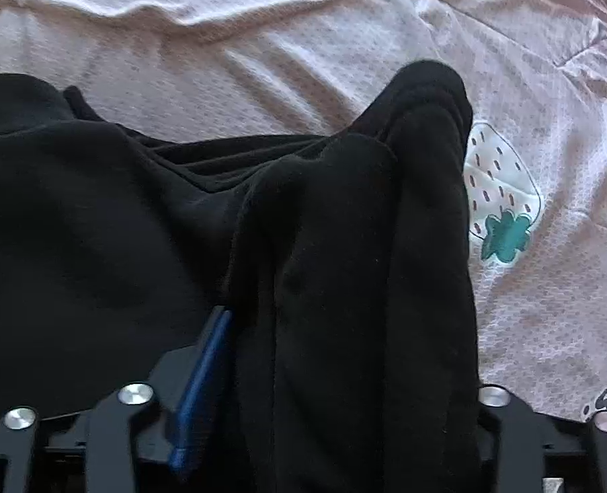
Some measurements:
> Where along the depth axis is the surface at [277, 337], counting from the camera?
Approximately 10.3cm.
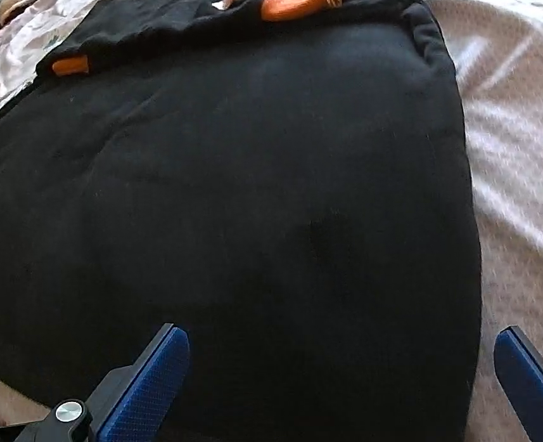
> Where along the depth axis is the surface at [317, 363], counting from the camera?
Approximately 11.4cm.
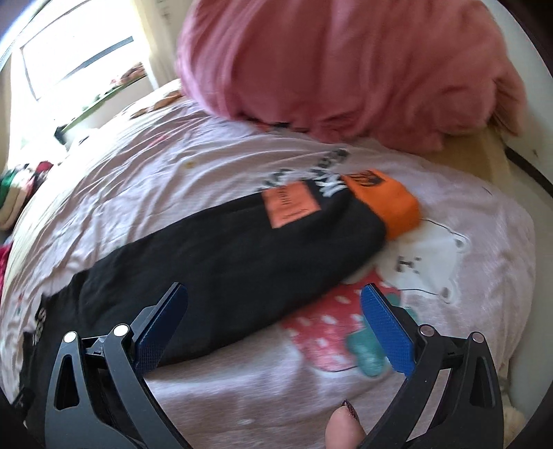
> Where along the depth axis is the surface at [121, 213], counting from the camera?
Approximately 24.9cm.
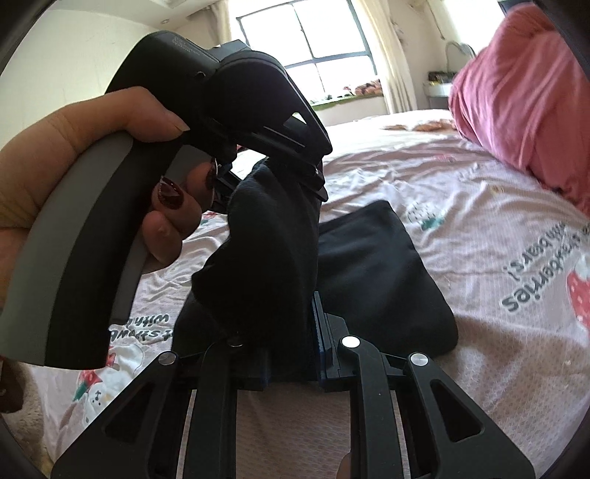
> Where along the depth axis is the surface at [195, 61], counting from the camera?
Approximately 6.0cm.
